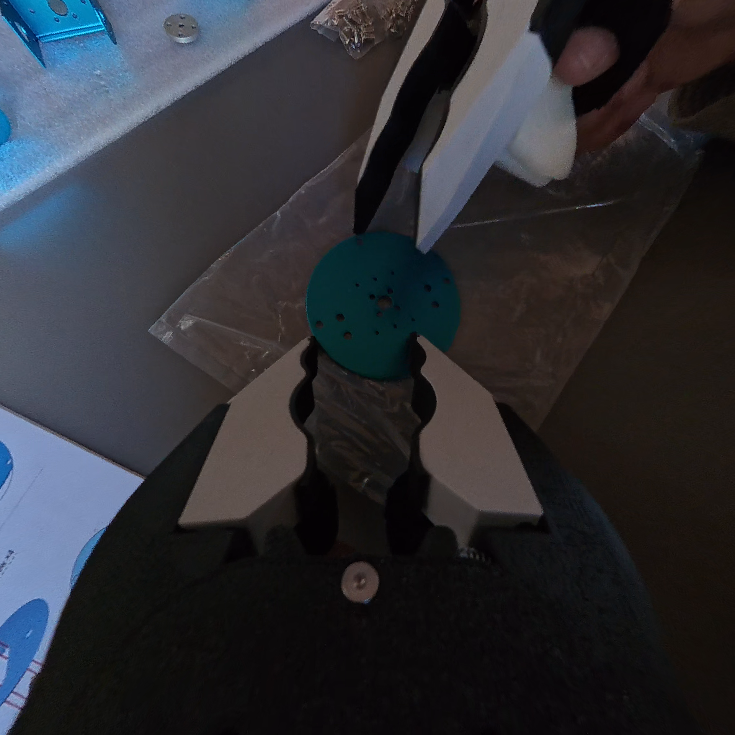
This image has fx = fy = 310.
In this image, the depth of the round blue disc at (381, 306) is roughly 6.2 inches.
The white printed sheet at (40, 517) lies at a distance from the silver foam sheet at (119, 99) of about 8.8 inches.
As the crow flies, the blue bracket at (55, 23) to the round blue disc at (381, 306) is 10.0 inches.
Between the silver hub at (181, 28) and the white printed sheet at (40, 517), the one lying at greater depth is the silver hub.
